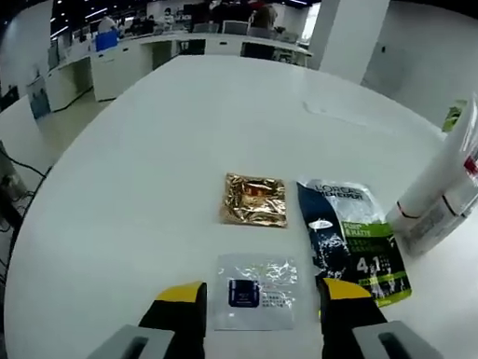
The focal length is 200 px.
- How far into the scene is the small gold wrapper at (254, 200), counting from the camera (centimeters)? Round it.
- Depth: 20 centimeters.
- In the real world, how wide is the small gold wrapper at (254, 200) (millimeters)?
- It's about 61 millimeters across.
